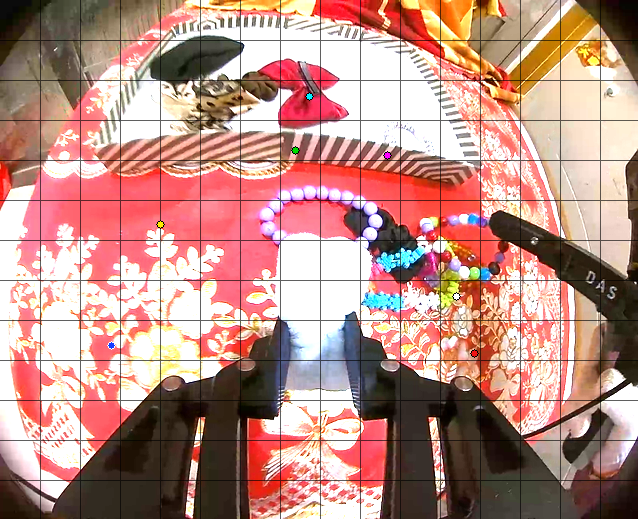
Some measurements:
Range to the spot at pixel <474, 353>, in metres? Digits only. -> 0.173
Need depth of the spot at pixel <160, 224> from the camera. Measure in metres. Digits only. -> 0.143
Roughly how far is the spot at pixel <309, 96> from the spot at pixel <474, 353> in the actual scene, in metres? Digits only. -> 0.264
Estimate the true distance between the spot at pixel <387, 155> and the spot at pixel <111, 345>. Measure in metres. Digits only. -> 0.238
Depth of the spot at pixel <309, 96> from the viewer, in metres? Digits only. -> 0.174
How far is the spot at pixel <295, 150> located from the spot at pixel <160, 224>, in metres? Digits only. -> 0.107
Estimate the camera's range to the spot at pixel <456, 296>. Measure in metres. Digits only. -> 0.183
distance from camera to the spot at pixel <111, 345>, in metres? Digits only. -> 0.115
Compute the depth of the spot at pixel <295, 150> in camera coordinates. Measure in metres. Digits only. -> 0.158
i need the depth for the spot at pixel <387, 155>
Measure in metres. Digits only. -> 0.166
